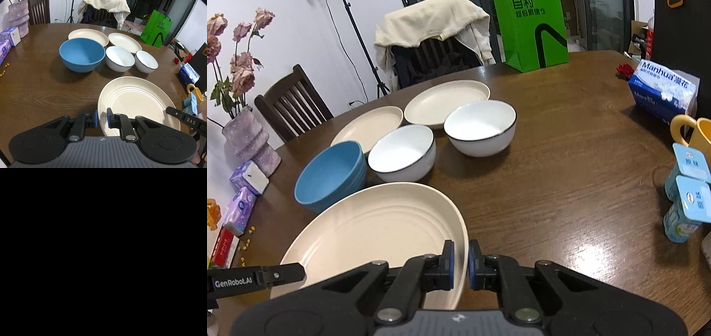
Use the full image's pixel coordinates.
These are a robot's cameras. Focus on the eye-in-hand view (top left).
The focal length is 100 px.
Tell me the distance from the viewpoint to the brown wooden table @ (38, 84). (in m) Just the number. 0.266
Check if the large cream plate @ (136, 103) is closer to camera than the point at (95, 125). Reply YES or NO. NO
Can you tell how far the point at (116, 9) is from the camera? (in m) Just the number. 1.001
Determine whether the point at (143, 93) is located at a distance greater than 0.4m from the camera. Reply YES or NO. NO
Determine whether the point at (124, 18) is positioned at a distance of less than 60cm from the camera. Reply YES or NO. NO
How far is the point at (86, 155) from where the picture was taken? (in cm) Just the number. 4.4
